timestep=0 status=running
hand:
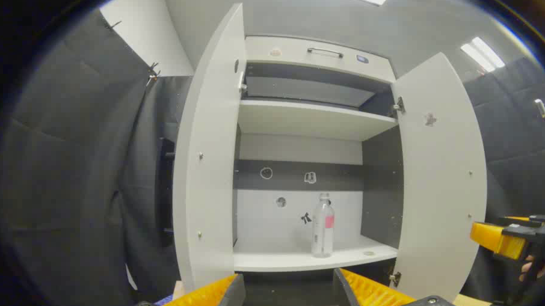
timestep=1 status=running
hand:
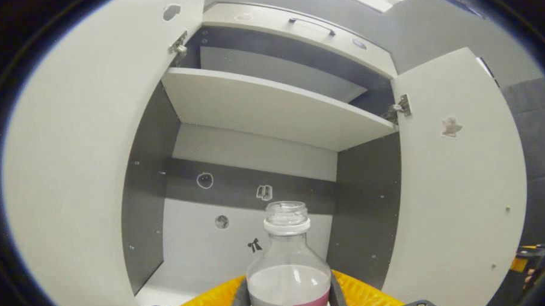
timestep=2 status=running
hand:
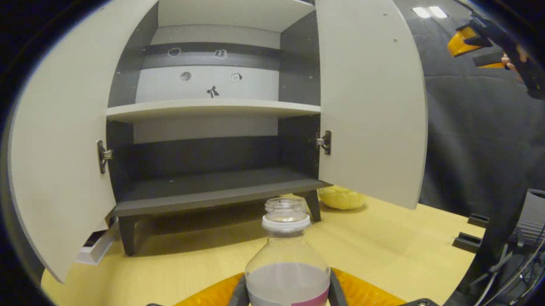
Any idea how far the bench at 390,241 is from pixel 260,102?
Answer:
0.473 meters
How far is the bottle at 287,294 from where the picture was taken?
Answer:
0.085 meters
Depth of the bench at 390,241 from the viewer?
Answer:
0.356 meters
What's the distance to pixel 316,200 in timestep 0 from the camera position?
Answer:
0.635 meters
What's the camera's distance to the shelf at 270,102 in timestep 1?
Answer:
0.375 meters
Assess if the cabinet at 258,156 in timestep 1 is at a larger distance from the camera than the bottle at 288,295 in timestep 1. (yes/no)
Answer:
Yes
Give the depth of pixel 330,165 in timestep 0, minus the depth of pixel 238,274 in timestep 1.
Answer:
0.215 meters
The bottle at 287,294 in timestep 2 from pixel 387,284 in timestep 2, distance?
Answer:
0.283 meters
